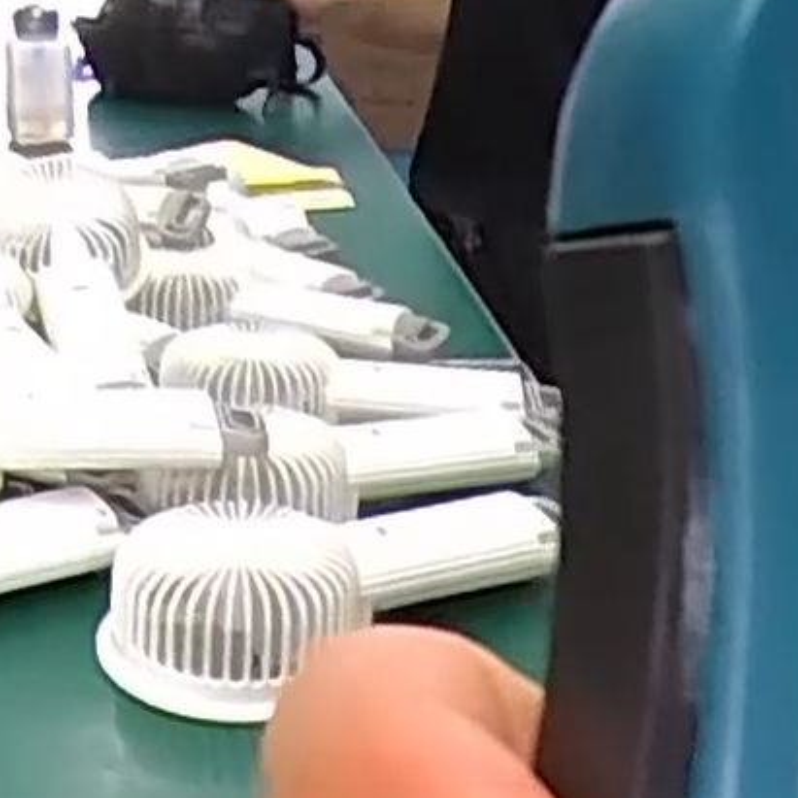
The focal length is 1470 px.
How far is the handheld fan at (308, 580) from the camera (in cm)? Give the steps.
Endpoints: (108, 589), (552, 571)
Real size ≈ 15.7 cm
Size in the image = √((552 - 108)² + (589 - 571)²) = 444 px
Distance = focal length × real size / size in the image = 1470 × 15.7 / 444 = 52.0 cm
